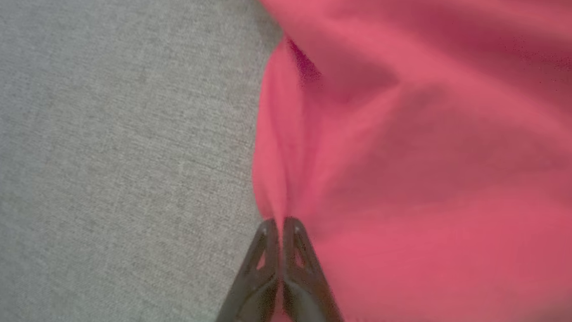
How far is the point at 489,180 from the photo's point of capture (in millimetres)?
101

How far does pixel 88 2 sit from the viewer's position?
15.7 centimetres

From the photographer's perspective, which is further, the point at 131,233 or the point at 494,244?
the point at 131,233

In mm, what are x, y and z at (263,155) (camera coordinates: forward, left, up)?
(111, 8, 2)

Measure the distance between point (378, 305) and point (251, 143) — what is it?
7.1cm

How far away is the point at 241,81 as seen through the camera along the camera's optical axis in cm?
12.6

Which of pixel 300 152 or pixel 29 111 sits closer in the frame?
pixel 300 152

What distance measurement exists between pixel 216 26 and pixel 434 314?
13.2 cm

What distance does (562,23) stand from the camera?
0.339 feet

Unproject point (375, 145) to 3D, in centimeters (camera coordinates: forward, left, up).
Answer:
(10.3, -2.9, 0.5)

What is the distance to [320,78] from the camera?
12.0cm

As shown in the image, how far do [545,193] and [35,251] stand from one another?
19.9cm

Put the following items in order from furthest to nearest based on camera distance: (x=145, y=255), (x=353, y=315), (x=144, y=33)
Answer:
1. (x=144, y=33)
2. (x=145, y=255)
3. (x=353, y=315)

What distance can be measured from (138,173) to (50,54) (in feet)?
0.27

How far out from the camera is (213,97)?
0.13 metres

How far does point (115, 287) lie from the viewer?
0.12 m

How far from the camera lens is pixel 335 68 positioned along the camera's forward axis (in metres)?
0.11

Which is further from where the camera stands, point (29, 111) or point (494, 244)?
point (29, 111)

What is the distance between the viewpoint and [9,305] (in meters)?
0.13

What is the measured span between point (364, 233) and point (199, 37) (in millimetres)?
102

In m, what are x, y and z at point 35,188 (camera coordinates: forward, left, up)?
(0.137, 0.115, -0.012)

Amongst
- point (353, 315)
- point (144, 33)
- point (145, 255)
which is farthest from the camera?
point (144, 33)

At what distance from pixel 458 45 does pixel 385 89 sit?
3.0cm
